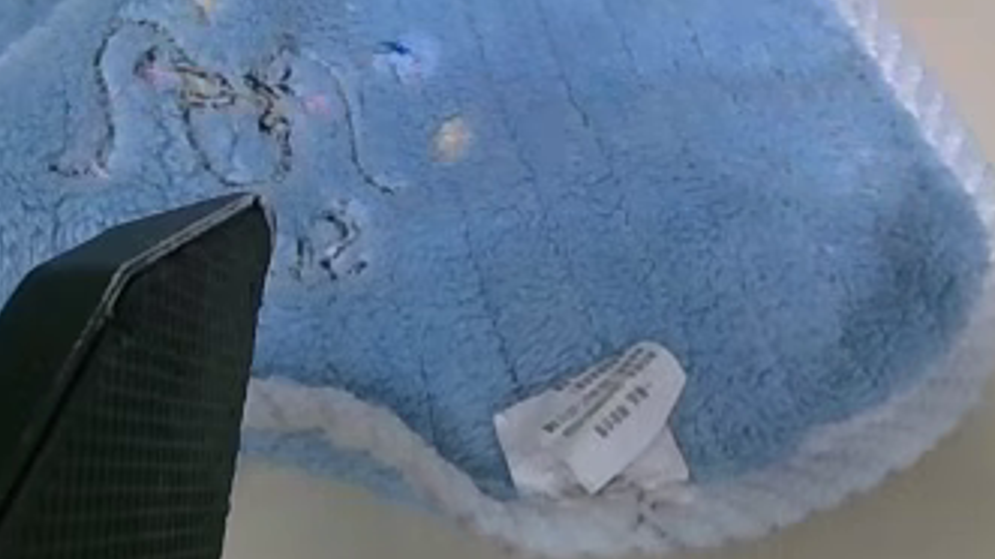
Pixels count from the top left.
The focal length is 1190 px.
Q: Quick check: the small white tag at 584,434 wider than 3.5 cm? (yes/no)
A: No
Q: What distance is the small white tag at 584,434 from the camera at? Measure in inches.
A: 5.9 in
